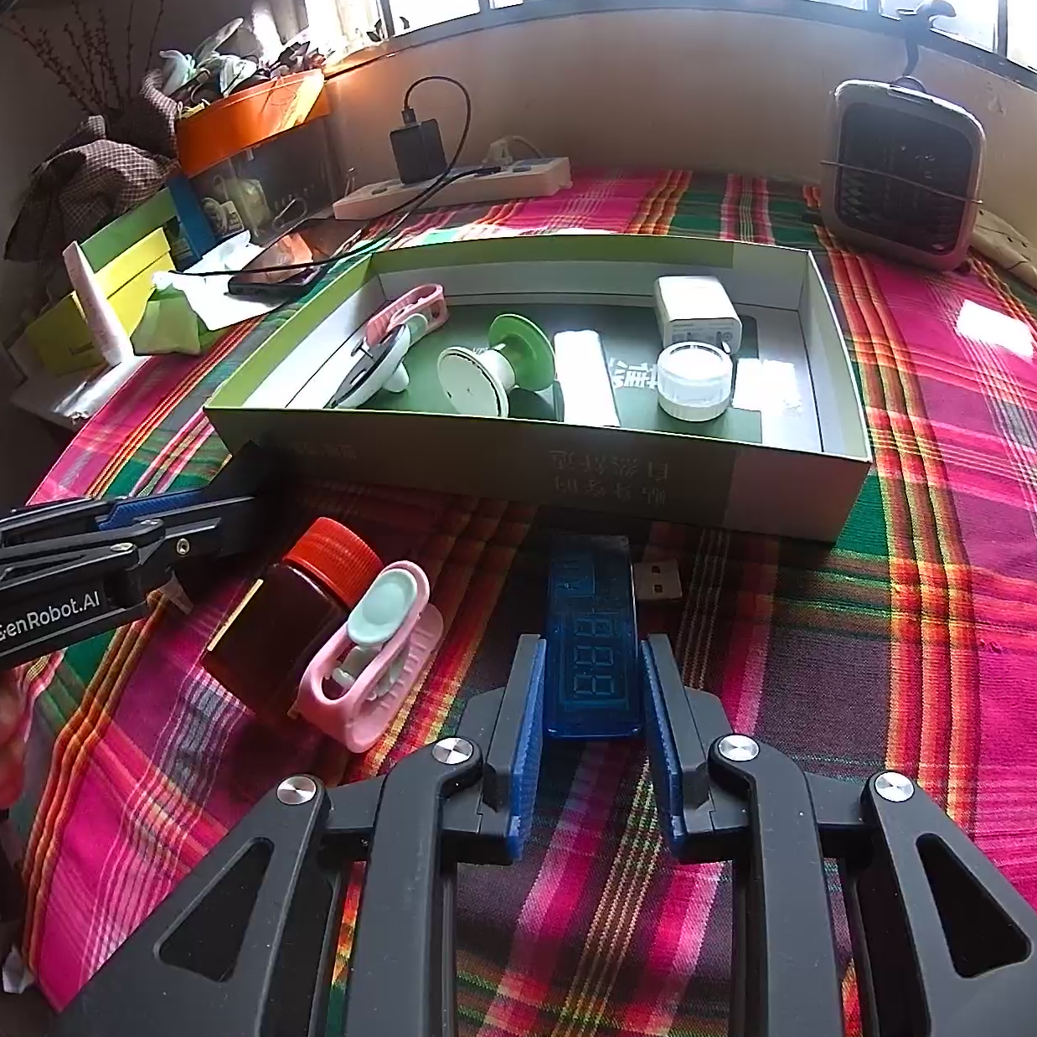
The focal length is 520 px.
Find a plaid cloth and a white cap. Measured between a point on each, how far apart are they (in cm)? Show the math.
Plaid cloth: pixel (1007, 631), depth ~ 11.9 cm
White cap: pixel (690, 374), depth ~ 17.5 cm
Difference across the image ~ 12.8 cm
Depth difference = 17.5 - 11.9 = 5.6 cm
Total distance = sqrt(difference across the image**2 + depth difference**2) = sqrt(12.8**2 + 5.6**2) = 14.0 cm
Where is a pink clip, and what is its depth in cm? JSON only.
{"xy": [355, 714], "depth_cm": 10.9}
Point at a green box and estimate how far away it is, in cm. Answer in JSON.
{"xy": [797, 483], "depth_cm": 13.1}
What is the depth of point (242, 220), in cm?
46.1
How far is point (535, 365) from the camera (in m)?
0.183
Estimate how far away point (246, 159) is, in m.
0.399
